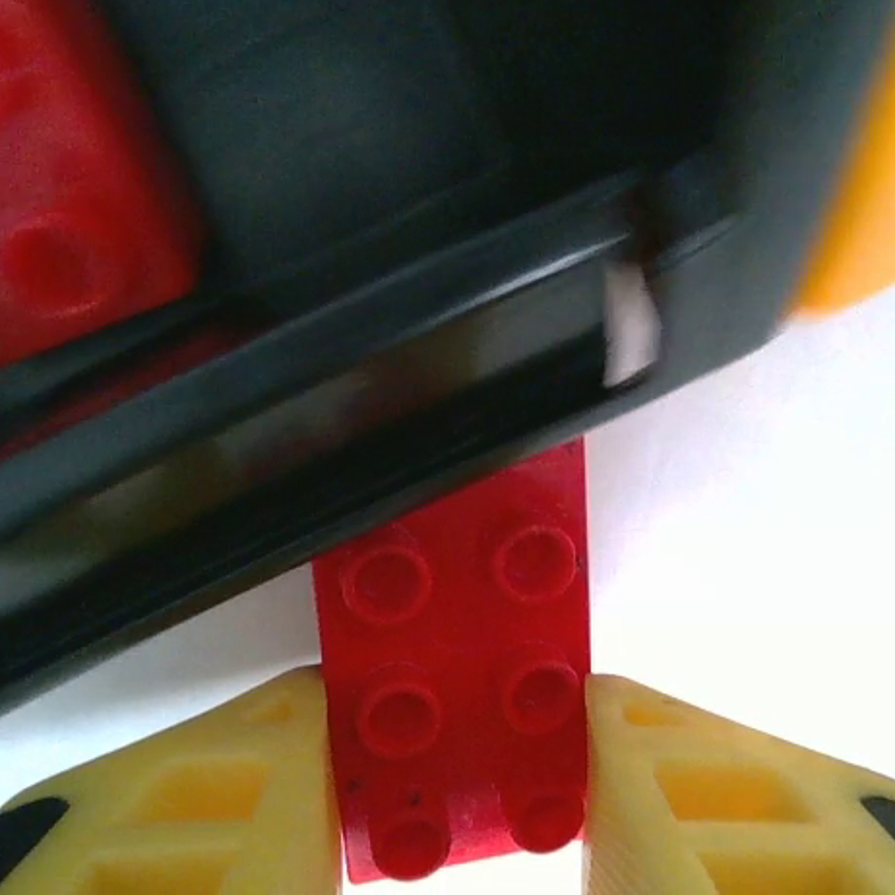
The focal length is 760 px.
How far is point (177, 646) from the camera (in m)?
0.103
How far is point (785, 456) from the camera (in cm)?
11.0
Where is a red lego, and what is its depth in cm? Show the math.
Position in the image: (452, 609)
Opposite edges: (324, 676), (588, 651)
Apparent size = √((588 - 324)² + (676 - 651)²) = 265 px
Physical size ≈ 2.9 cm
Distance = focal length × physical size / apparent size = 760 × 2.9 / 265 = 8.3 cm
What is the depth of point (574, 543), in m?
0.082
